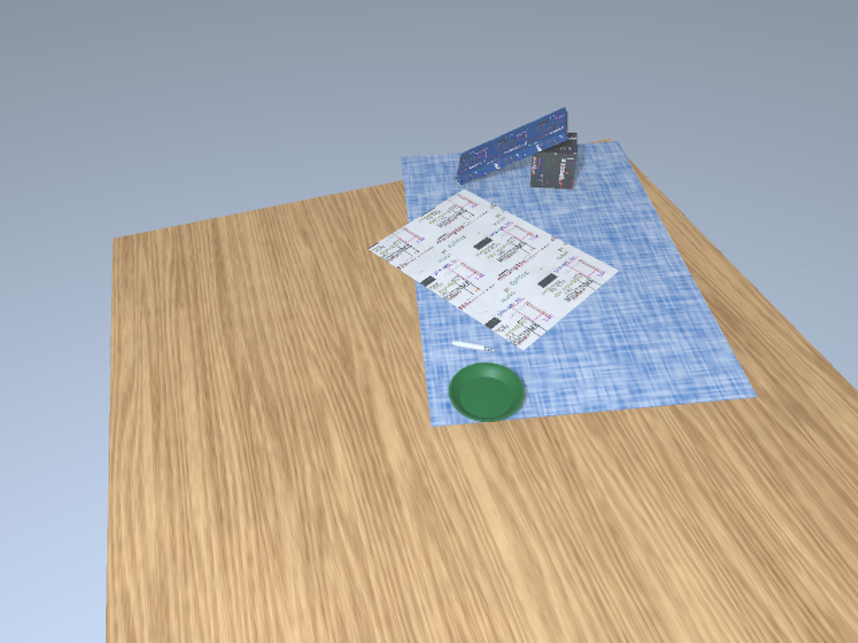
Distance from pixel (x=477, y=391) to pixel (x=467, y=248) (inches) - 10.8 inches
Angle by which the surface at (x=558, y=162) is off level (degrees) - 90 degrees
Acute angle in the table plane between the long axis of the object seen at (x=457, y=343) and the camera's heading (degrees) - 73 degrees
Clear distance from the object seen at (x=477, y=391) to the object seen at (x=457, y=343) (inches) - 1.2 inches
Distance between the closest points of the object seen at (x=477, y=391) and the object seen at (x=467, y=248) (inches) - 2.0 inches
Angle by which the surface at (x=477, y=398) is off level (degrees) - 0 degrees
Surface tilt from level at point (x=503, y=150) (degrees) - 29 degrees
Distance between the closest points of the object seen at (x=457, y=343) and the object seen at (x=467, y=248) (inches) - 1.0 inches
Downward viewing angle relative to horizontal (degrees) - 45 degrees
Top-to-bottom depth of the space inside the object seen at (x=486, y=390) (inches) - 0.4 inches
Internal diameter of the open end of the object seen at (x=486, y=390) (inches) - 3.2 inches
